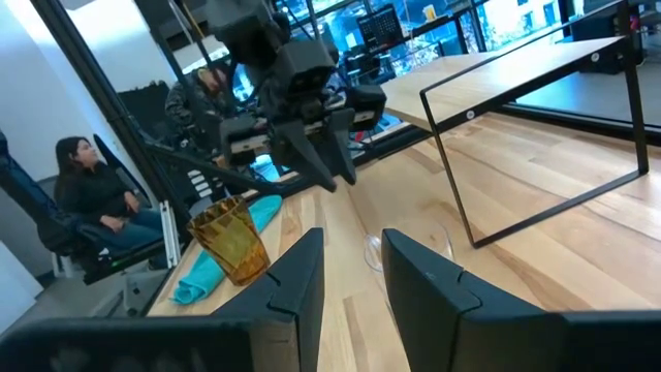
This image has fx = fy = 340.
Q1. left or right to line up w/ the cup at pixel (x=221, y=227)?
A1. Left

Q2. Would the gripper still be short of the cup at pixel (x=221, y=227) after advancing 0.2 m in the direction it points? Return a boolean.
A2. True

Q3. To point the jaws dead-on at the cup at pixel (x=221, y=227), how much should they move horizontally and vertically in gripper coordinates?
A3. Left: 0.159 m, down: 0.161 m

